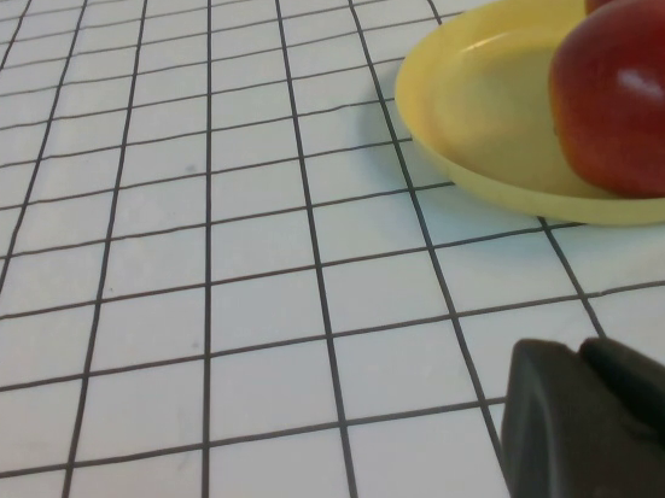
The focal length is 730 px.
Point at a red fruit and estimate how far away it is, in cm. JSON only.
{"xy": [613, 68], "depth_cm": 27.1}
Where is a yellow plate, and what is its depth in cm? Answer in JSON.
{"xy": [472, 88], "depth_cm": 38.9}
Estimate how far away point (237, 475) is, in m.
0.25
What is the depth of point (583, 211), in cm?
29.4
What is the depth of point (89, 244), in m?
0.35
